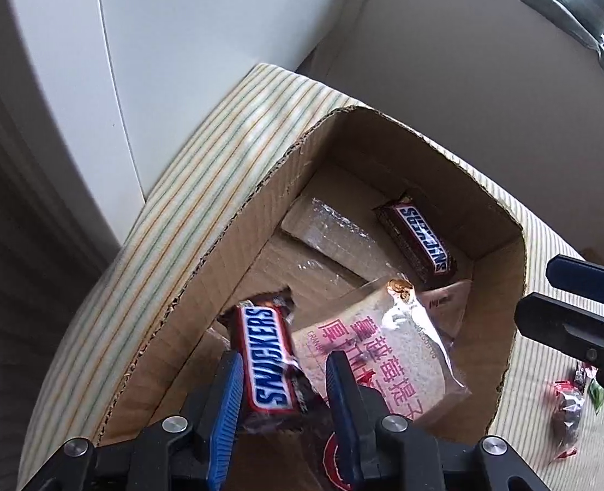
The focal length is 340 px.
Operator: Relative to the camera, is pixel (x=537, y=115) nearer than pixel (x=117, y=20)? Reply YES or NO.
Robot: NO
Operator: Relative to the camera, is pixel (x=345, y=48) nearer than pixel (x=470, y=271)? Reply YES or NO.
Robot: NO
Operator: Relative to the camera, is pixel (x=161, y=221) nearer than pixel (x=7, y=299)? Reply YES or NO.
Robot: YES
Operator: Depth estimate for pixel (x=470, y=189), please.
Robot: 221 millimeters
